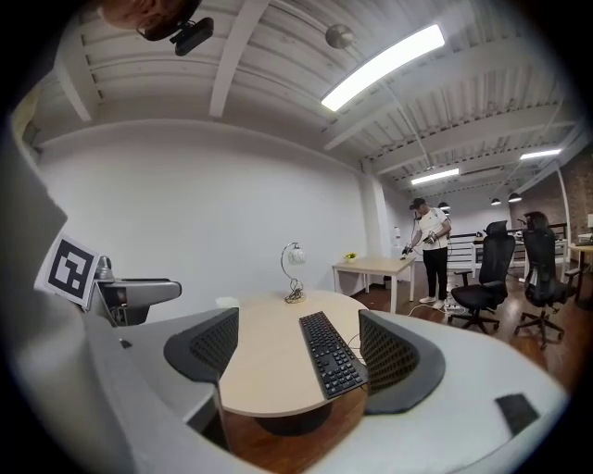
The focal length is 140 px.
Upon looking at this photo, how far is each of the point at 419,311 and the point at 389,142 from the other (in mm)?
3129

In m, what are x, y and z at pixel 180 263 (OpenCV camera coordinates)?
(-1.092, 0.239, 1.082)

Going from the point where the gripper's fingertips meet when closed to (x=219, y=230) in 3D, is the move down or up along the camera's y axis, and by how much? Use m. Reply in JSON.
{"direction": "up", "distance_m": 0.134}

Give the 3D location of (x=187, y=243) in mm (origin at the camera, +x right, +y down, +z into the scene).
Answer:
(-1036, 48, 1136)

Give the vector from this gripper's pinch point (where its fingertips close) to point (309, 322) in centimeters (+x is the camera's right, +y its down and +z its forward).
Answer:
(7.1, 34.8, 49.5)

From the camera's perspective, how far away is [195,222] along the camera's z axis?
1186 millimetres

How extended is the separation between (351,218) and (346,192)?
0.52m

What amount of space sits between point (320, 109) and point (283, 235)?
1.88 metres

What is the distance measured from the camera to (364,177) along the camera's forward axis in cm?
291.5

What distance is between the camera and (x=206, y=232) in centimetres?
124.2

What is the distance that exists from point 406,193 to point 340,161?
4.65 m

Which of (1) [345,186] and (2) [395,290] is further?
(1) [345,186]

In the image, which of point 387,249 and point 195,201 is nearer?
point 195,201

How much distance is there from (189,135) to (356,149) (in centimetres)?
296.1

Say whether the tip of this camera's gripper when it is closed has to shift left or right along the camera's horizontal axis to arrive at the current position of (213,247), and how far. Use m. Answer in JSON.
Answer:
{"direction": "left", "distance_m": 0.818}

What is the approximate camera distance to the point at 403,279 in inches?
116.56

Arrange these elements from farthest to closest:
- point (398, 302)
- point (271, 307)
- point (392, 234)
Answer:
point (392, 234) → point (398, 302) → point (271, 307)

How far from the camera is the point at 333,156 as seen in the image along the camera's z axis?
2.28 metres

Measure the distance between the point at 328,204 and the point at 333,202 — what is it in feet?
0.43

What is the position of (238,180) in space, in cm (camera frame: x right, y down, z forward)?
(-65.4, -64.6, 145.0)

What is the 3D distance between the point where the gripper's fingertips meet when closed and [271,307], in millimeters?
849

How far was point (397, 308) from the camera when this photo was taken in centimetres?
179.0

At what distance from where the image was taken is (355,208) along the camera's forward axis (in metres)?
2.69

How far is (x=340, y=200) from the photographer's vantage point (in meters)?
2.43

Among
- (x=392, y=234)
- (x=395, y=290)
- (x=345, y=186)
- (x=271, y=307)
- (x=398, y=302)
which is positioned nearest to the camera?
(x=271, y=307)

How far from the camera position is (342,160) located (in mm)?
2446

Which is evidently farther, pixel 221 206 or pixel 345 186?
pixel 345 186
